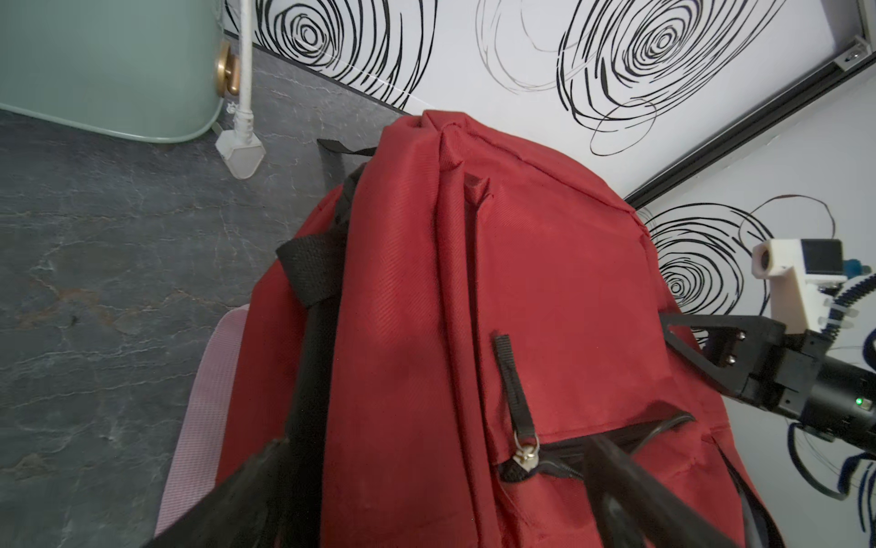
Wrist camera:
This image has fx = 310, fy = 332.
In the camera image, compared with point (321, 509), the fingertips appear higher.
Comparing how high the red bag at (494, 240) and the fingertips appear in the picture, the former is higher.
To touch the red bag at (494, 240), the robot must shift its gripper 3 cm to the right, 3 cm up and 10 cm forward.
